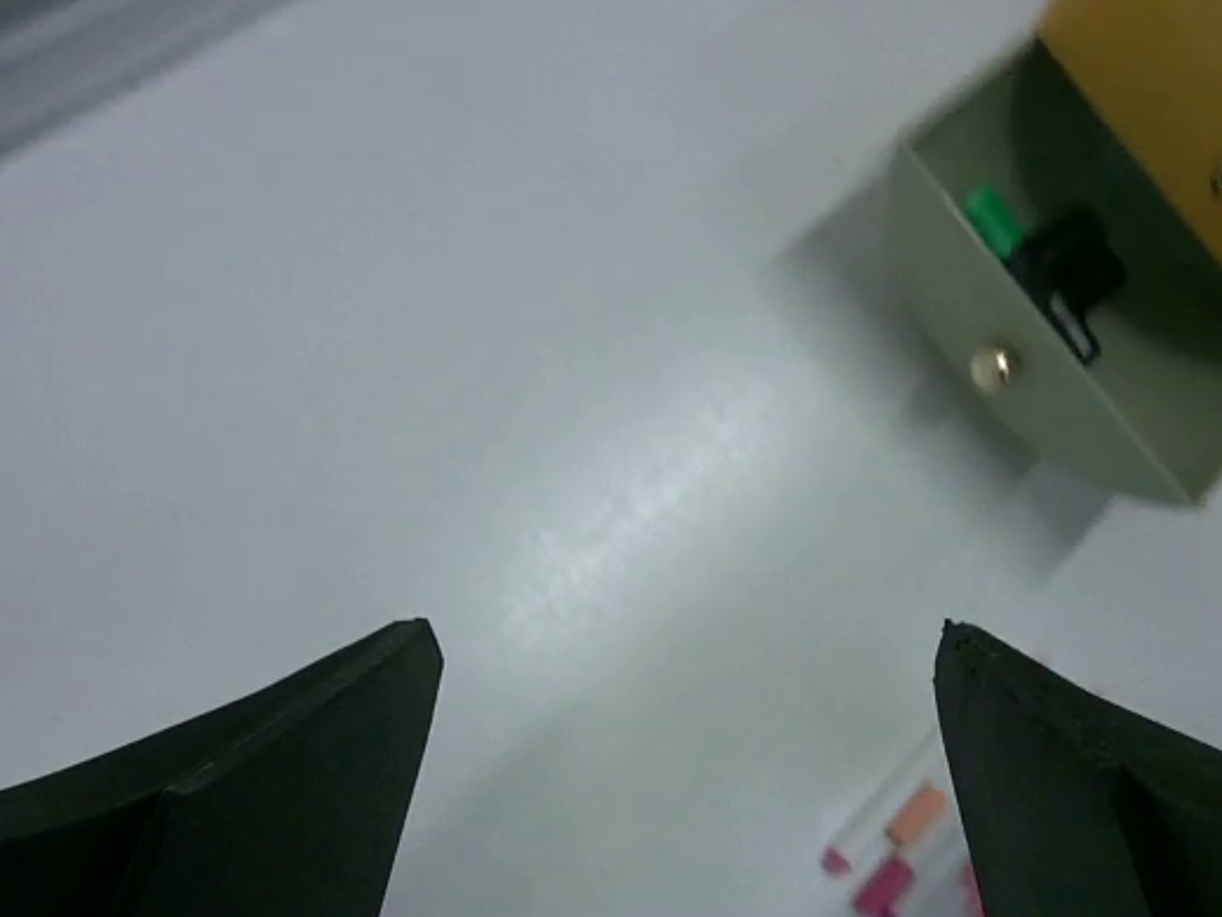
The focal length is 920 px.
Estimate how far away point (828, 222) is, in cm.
48.8
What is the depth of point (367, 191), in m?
0.415
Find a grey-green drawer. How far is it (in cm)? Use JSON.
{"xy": [1192, 372], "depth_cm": 48.8}
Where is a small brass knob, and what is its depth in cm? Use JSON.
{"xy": [995, 363], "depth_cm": 43.1}
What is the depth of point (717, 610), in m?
0.435
